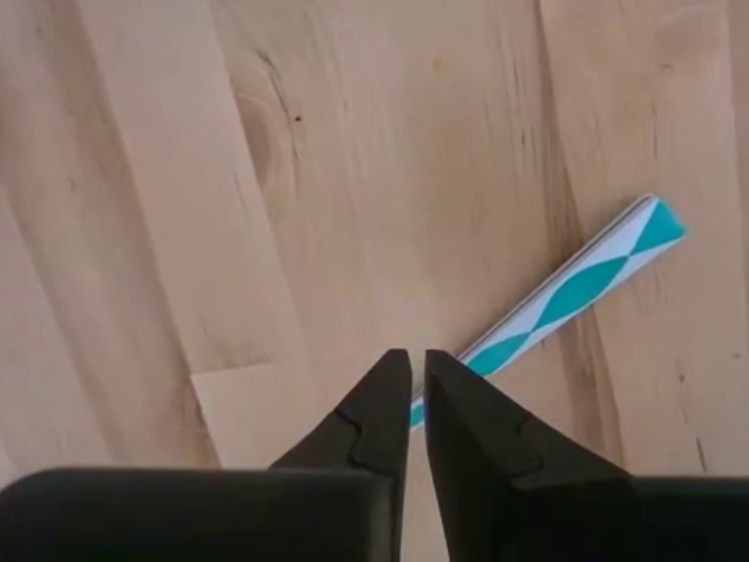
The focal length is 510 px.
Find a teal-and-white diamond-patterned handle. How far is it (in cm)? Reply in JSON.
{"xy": [645, 231], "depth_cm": 14.0}
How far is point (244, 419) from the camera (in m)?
0.187
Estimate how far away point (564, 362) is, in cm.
16.4
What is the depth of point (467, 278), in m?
0.161
